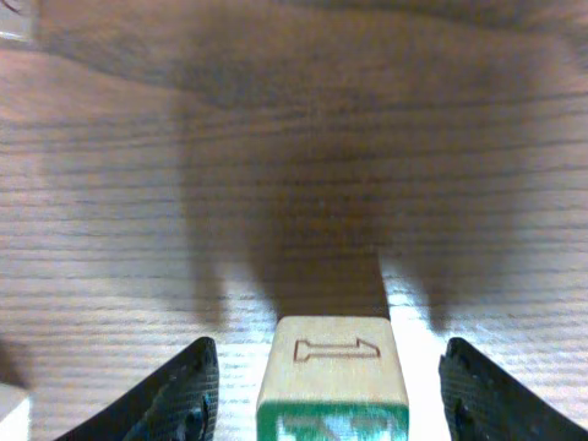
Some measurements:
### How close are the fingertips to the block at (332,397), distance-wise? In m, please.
0.020m

